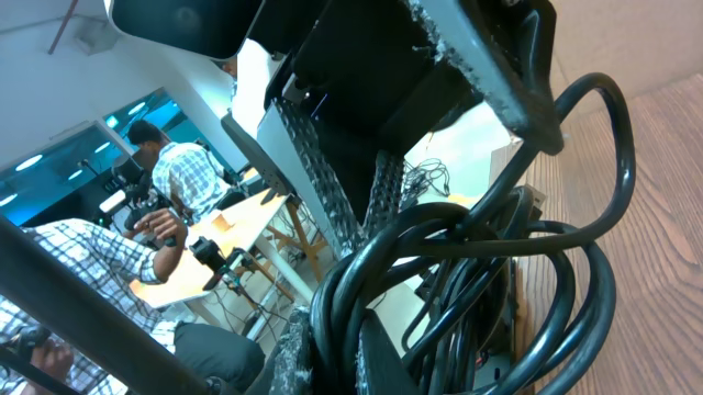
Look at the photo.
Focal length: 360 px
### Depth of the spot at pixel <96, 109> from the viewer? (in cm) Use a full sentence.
From the viewpoint of this photo, the spot at pixel <96, 109> is 413.2cm away.

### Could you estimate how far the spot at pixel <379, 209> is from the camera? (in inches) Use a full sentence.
The spot at pixel <379, 209> is at a depth of 4.9in.

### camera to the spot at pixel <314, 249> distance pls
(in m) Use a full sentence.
From where the picture was taken, the spot at pixel <314, 249> is about 2.471m away.

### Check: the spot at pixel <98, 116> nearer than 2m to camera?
no

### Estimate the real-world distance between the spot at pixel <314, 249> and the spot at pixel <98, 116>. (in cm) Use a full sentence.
Going straight from the spot at pixel <314, 249> to the spot at pixel <98, 116> covers 342.0cm.

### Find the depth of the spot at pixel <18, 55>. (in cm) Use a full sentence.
In this image, the depth of the spot at pixel <18, 55> is roughly 373.6cm.

